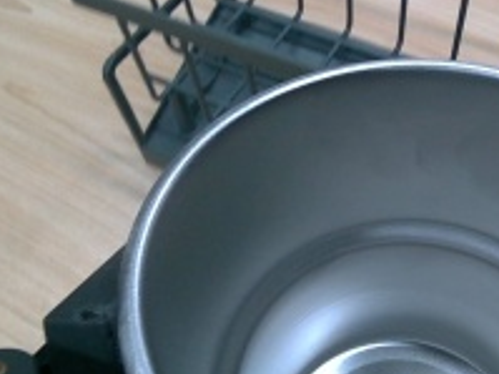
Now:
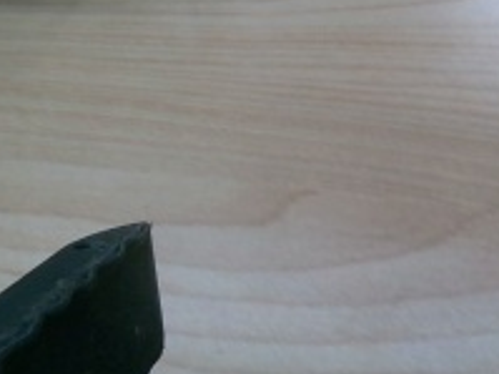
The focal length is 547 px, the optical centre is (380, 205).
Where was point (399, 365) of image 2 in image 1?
out of view
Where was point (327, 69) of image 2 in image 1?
out of view
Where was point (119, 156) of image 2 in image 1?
out of view
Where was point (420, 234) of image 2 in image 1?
out of view
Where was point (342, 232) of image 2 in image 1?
out of view
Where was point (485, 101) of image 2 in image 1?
out of view
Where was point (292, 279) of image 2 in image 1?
out of view
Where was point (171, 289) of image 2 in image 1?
out of view
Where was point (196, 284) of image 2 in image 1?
out of view
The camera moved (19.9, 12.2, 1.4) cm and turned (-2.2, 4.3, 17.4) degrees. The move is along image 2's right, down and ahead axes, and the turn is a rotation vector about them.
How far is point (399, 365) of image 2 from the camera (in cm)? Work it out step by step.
Match in image 1: out of view, so can't triangulate
Depth ≈ 13.9 cm
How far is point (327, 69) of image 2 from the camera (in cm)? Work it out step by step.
Match in image 1: out of view, so can't triangulate
Depth ≈ 19.1 cm
